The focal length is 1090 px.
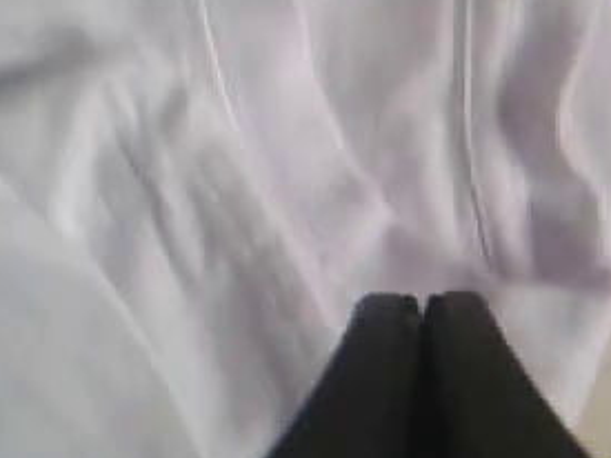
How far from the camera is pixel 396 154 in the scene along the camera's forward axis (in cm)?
21.5

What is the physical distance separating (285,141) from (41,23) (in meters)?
0.051

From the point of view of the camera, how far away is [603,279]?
0.701 ft

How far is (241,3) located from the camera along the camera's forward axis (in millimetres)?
213

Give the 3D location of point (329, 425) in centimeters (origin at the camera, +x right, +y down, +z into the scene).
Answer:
(0.2, 1.5, 9.1)

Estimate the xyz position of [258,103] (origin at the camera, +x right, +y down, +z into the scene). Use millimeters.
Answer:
(-9, -24, 213)

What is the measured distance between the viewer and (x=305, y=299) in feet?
0.678

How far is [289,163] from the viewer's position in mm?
213

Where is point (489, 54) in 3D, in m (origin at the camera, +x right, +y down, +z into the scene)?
(0.038, -0.036, 0.224)

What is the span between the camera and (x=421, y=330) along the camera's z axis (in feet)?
0.352

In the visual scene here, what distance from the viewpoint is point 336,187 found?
0.700 feet

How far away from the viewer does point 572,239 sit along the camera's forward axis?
0.693 ft

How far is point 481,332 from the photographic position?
106 mm
